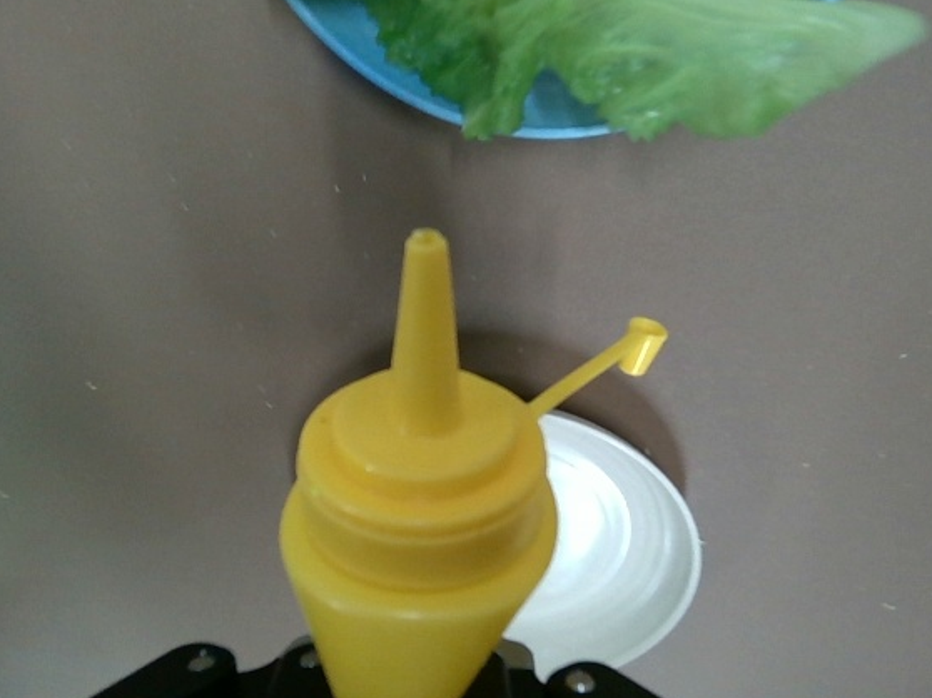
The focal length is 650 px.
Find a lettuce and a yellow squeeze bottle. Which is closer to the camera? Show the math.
Lettuce: pixel (717, 55), depth ~ 17.5 cm
Yellow squeeze bottle: pixel (421, 511), depth ~ 8.5 cm
Compare the depths: 8.5 < 17.5
Answer: yellow squeeze bottle
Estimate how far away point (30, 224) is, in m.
0.279
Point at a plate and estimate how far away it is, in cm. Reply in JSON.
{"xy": [334, 15], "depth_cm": 21.0}
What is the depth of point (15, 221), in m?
0.279
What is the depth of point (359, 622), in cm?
8.7
